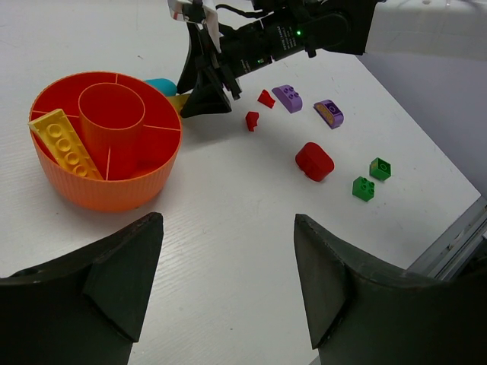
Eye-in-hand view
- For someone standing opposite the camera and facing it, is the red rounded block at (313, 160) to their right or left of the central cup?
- Left
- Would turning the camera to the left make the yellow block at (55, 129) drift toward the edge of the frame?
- No
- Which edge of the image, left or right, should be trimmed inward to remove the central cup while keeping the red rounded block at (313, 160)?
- Left
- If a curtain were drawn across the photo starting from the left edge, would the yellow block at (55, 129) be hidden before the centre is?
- Yes
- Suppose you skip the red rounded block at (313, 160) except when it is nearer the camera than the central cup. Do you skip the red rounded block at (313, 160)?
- Yes
